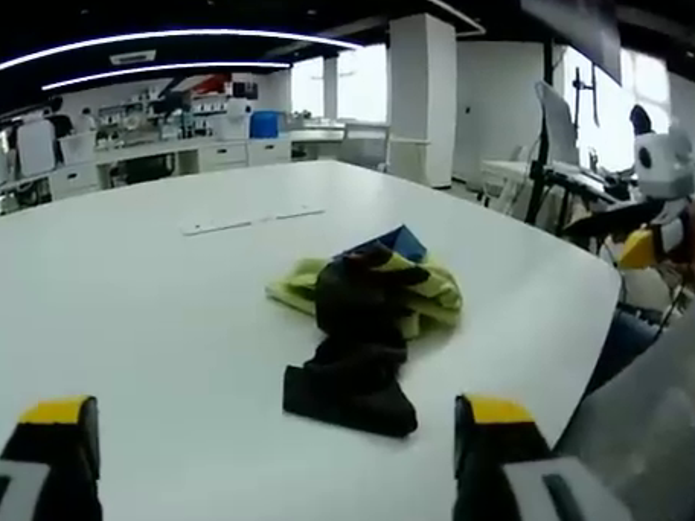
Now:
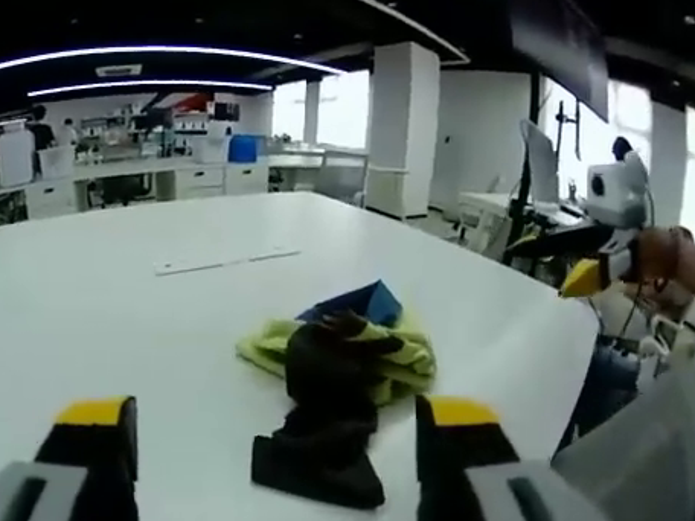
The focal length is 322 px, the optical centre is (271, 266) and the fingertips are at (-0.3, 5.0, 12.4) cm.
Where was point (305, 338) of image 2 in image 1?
[333, 272]
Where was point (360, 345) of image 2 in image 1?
[386, 274]
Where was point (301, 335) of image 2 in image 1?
[329, 271]
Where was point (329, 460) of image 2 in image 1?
[359, 387]
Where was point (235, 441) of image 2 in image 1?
[265, 376]
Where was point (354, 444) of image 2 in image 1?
[383, 369]
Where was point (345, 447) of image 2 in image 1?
[374, 371]
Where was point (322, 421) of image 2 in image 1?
[351, 346]
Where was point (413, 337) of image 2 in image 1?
[439, 270]
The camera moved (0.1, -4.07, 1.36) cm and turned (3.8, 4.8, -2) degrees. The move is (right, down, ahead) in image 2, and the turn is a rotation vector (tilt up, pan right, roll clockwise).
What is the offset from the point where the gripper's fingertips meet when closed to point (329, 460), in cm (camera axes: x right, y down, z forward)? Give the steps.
In image 1: (359, 387)
Lens distortion: too large to triangulate
Depth by eye ≈ 21.4 cm
Right of the camera ≈ 4.5 cm
Down from the camera ≈ 15.1 cm
Offset = (right, down, depth) - fingertips = (4.5, 15.1, 21.4) - (-0.3, 5.0, 12.4) = (4.8, 10.1, 9.0) cm
Would closing now pinch that exact spot? no
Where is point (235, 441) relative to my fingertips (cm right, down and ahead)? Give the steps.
In image 1: (265, 376)
Lens distortion: too large to triangulate
Depth by eye ≈ 24.4 cm
Right of the camera ≈ -3.1 cm
Down from the camera ≈ 14.9 cm
Offset = (right, down, depth) - fingertips = (-3.1, 14.9, 24.4) - (-0.3, 5.0, 12.4) = (-2.8, 9.9, 12.0) cm
Would closing now pinch that exact spot? no
